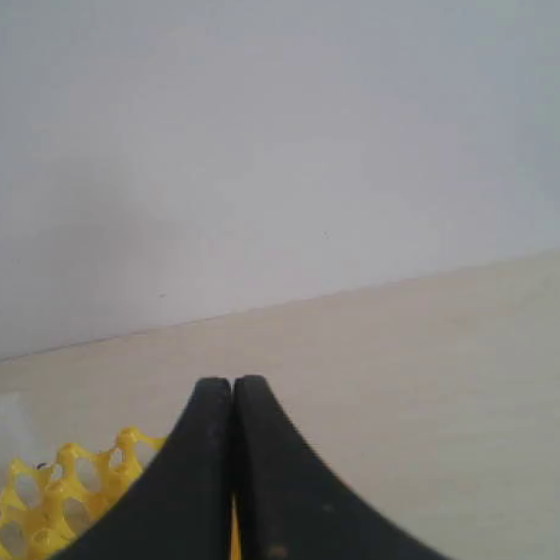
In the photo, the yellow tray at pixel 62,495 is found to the left of the gripper.
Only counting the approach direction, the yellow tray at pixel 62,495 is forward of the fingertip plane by 23.0 cm.
